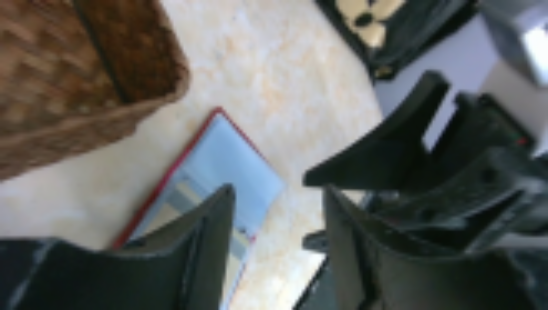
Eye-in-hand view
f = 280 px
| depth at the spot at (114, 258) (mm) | 42 |
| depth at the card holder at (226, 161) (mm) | 243 |
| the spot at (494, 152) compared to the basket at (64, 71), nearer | spot at (494, 152) |
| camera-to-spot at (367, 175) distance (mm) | 218 |
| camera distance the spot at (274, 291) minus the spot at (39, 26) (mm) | 104 |
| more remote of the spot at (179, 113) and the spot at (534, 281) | spot at (179, 113) |
